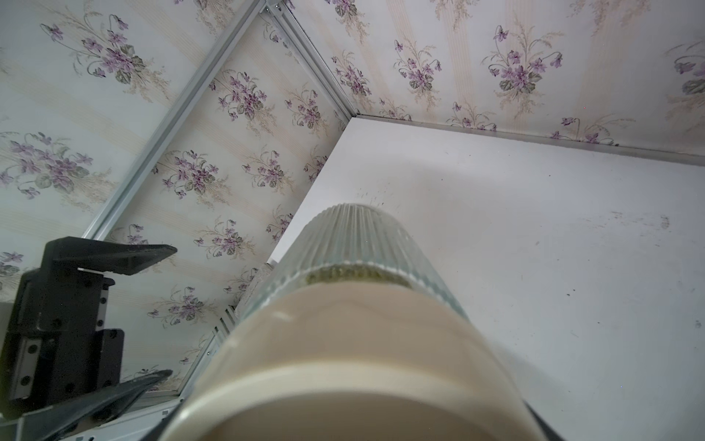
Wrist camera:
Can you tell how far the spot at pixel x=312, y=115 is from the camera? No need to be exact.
Around 32 in.

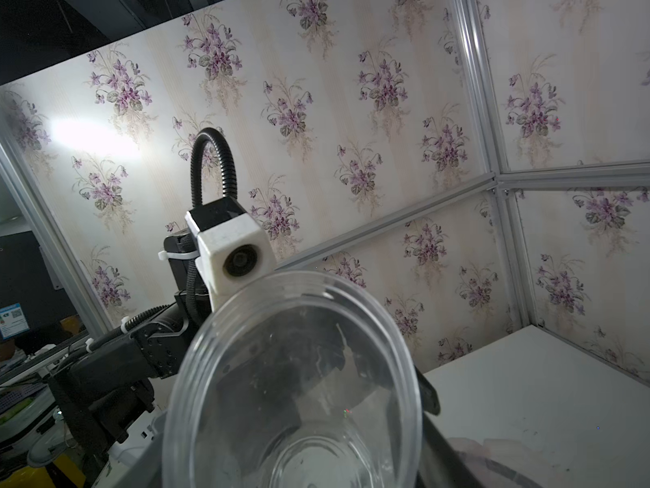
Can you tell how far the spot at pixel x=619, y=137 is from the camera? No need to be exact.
Around 19 in.

